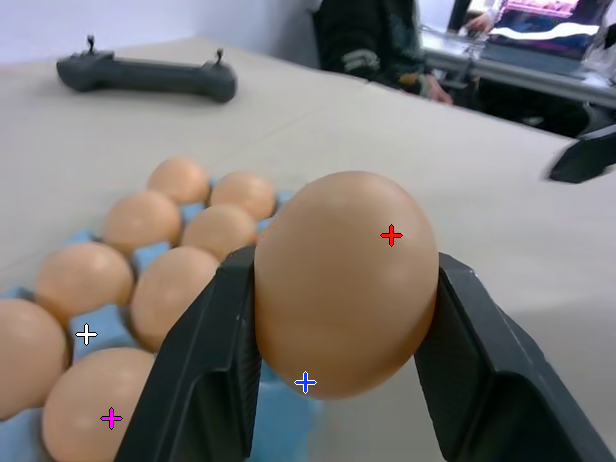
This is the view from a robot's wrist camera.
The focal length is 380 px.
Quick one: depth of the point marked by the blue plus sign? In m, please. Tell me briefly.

Somewhere near 0.077 m.

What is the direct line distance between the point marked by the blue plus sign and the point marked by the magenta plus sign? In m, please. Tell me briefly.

I'd say 0.077 m.

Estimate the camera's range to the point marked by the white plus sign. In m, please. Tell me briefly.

Roughly 0.147 m.

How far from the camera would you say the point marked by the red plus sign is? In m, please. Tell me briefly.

0.076 m, roughly.

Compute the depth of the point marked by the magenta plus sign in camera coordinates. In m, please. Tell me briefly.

0.117 m, roughly.

